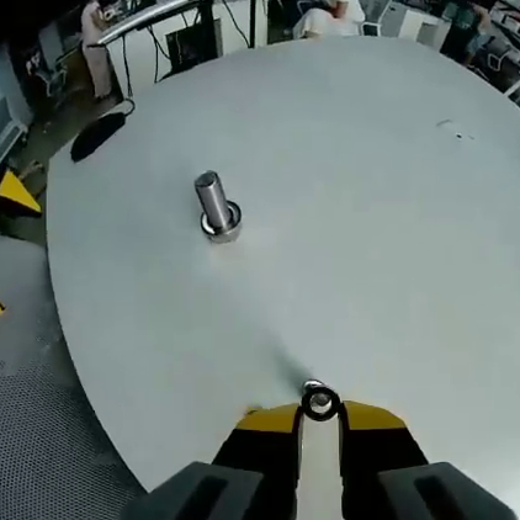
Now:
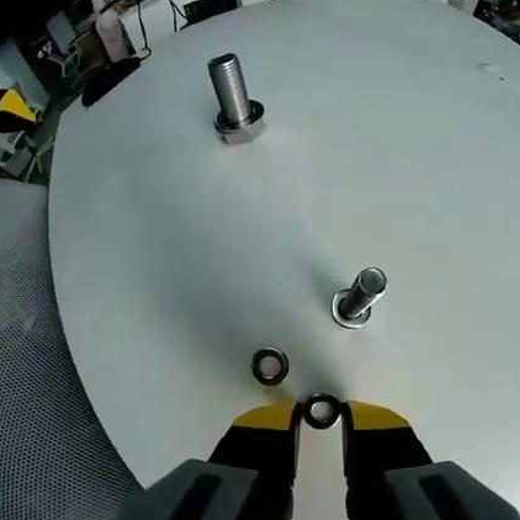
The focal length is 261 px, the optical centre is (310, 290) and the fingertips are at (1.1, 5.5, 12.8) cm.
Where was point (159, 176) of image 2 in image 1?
[155, 267]
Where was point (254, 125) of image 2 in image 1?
[234, 229]
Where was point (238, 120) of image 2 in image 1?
[221, 225]
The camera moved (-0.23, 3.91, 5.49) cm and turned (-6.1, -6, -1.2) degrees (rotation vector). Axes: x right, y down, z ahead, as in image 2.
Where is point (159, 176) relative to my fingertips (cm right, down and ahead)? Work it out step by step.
Same point in image 1: (155, 267)
Lens distortion: too large to triangulate
Depth by eye ~ 15.8 cm
Right of the camera ~ -11.3 cm
Down from the camera ~ -8.5 cm
Offset = (right, down, depth) - fingertips = (-11.3, -8.5, 15.8) - (1.1, 5.5, 12.8) = (-12.4, -14.0, 3.0) cm
Between the fingers? no
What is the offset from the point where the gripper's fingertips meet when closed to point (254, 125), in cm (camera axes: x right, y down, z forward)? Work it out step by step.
Same point in image 1: (234, 229)
Lens distortion: too large to triangulate
Depth by eye ~ 15.0 cm
Right of the camera ~ -3.8 cm
Down from the camera ~ -11.4 cm
Offset = (right, down, depth) - fingertips = (-3.8, -11.4, 15.0) - (1.1, 5.5, 12.8) = (-4.9, -16.9, 2.2) cm
Between the fingers? no
